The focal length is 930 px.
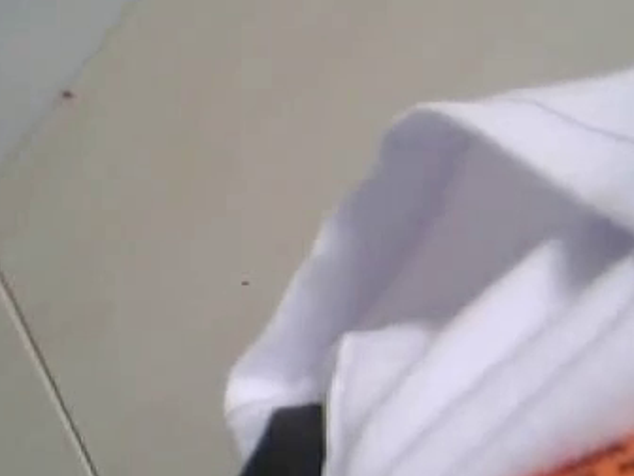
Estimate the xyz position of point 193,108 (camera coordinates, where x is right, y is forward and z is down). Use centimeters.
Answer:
(-8.0, 60.1, -8.4)

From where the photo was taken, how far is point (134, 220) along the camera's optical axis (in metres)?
0.617

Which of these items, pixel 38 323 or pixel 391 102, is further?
pixel 38 323

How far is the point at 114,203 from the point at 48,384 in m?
0.133

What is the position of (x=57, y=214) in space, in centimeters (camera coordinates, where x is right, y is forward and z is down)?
(-18.4, 66.1, -1.7)

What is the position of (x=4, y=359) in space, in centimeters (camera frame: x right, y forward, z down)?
(-22.3, 67.0, 8.7)

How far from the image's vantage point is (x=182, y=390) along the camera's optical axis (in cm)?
57.3

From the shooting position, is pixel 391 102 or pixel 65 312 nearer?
pixel 391 102

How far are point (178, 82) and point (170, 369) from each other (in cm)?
18.7

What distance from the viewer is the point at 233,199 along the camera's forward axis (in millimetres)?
571

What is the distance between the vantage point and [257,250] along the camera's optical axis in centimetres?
55.5

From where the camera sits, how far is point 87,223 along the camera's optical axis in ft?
2.106

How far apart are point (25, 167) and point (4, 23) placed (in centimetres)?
13.7

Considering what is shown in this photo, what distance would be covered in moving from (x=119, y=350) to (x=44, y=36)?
0.209 metres

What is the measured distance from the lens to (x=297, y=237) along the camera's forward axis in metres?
0.540

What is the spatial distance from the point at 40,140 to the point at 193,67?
0.149 m

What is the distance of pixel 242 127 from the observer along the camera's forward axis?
0.575m

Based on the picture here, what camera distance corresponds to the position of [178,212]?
596 millimetres

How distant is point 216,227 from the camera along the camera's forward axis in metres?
0.576

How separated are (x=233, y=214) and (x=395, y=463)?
477mm
